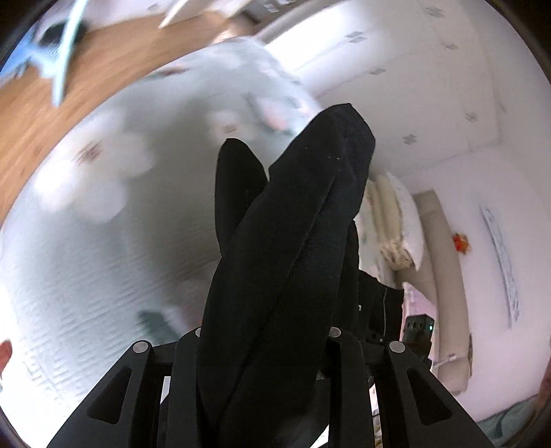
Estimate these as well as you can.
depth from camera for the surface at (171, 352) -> About 0.066 m
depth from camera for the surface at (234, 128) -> About 0.443 m
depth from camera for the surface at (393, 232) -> About 1.226 m
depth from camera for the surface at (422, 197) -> About 1.703 m
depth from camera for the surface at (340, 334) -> About 0.076 m
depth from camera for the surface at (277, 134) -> About 0.598 m
